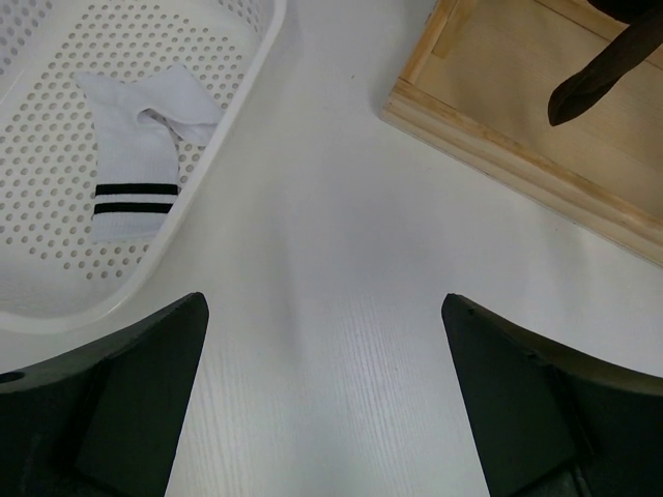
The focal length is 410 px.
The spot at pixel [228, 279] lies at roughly 36.7cm from the camera.
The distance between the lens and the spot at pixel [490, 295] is 39.4cm.
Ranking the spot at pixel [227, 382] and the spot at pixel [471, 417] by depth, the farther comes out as the spot at pixel [227, 382].
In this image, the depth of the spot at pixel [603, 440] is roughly 6.4cm.
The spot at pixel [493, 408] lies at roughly 10.6cm from the camera.
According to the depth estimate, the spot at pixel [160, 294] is 35.7cm from the camera.
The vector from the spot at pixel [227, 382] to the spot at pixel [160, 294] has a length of 9.8cm.
